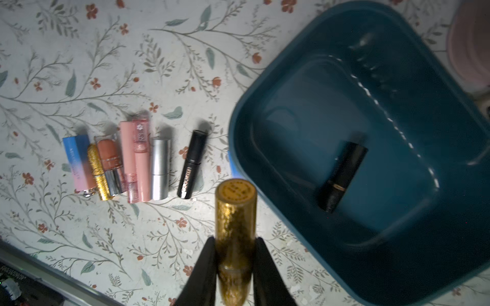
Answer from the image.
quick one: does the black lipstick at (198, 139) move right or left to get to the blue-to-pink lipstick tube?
left

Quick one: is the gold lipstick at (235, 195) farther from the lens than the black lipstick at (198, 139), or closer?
closer

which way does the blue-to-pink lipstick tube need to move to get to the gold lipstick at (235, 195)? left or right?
right

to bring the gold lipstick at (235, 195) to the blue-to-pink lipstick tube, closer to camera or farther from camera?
farther

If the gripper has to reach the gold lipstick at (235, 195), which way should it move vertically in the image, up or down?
up

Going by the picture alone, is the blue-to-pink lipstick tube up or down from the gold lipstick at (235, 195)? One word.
up

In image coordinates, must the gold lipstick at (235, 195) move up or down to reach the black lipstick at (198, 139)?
up

